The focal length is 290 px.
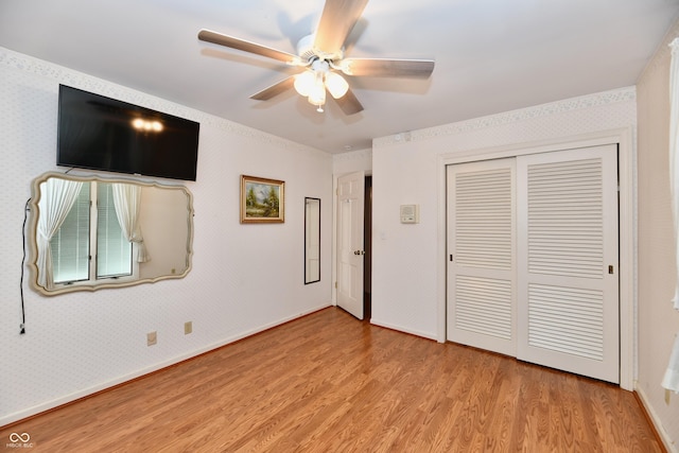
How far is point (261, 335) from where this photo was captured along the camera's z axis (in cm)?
343

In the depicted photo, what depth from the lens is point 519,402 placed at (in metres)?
2.16

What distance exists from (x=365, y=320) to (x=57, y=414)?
9.94 feet

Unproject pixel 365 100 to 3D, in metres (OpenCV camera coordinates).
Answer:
(0.23, -1.13, 2.58)

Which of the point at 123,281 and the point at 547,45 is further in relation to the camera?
the point at 123,281

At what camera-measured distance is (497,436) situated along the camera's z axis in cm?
183

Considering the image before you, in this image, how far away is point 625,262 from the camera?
2334 millimetres

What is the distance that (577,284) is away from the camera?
2.53m

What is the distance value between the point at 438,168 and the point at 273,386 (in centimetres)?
273

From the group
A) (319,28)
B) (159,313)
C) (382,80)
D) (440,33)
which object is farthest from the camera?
(159,313)

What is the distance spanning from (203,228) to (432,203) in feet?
8.23

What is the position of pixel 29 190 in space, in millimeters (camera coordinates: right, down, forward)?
(-2139, -249, 1982)

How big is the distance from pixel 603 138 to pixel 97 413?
4.45m

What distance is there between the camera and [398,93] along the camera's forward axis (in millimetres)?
2453

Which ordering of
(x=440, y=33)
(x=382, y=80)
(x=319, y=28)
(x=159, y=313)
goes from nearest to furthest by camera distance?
(x=319, y=28) < (x=440, y=33) < (x=382, y=80) < (x=159, y=313)

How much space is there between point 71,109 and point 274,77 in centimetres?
142

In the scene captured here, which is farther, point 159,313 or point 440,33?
point 159,313

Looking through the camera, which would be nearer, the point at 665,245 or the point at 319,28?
the point at 319,28

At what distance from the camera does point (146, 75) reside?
2205 mm

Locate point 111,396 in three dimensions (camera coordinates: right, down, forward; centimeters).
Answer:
(-177, 132, 223)

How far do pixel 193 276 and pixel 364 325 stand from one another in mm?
2159

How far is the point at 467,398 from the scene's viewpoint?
7.29 ft

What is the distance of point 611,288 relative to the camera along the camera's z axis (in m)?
2.39
